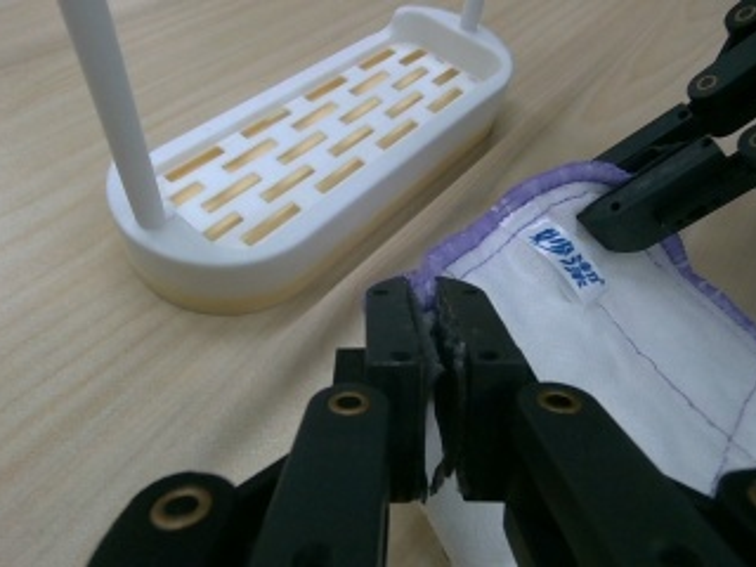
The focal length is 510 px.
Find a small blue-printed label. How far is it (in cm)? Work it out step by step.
Location: (549, 237)
Edges: (538, 224), (598, 293)
Apparent size = √((598 − 538)² + (293 − 224)²) = 91 px
Actual size ≈ 2.5 cm
Depth = focal length × actual size ÷ apparent size = 510 × 2.5 ÷ 91 = 14.0 cm
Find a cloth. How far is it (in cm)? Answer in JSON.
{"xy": [624, 327], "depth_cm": 15.0}
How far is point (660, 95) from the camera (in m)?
0.251
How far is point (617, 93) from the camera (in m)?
0.247
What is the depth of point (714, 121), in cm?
14.5
